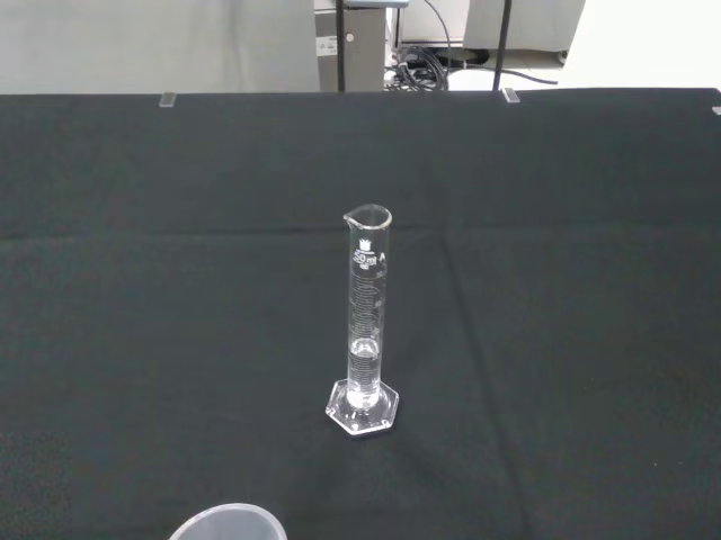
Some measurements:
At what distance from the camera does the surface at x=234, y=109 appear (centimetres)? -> 96.1
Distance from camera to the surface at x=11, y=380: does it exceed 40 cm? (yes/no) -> Yes
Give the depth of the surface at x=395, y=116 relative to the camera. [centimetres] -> 96.2
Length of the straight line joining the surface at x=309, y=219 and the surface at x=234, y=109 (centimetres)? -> 27.9
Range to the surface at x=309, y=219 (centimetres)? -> 77.2
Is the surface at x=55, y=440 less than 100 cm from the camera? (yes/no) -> Yes
